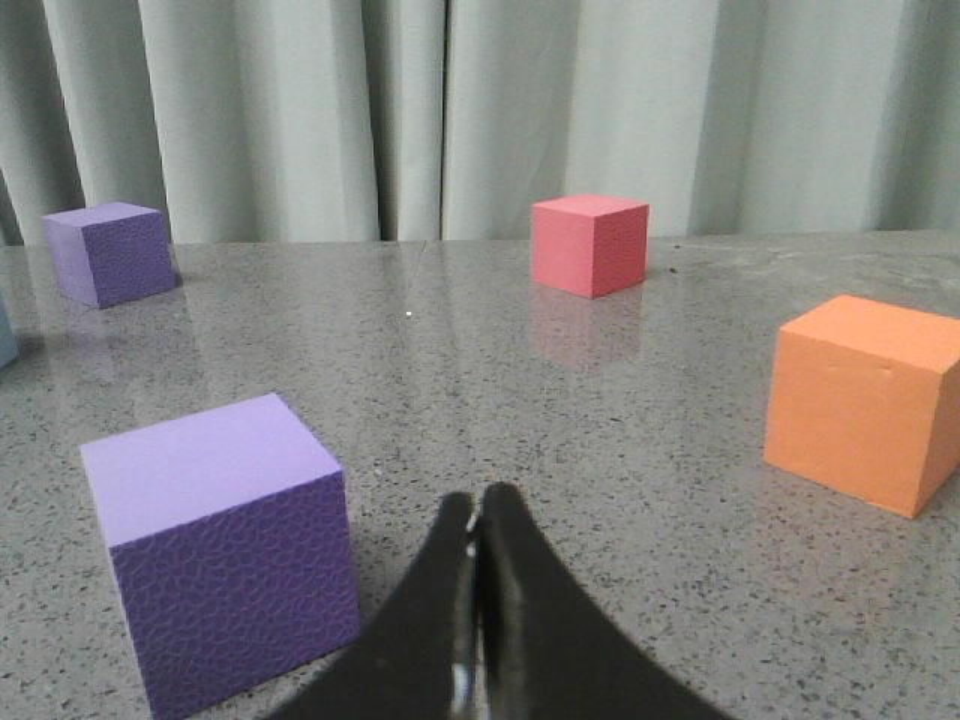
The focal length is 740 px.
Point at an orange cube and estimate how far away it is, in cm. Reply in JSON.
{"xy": [858, 399], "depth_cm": 28.1}
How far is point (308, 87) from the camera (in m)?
0.656
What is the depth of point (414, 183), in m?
0.680
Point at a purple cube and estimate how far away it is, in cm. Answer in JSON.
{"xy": [222, 545], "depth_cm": 19.5}
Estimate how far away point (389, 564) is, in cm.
26.3
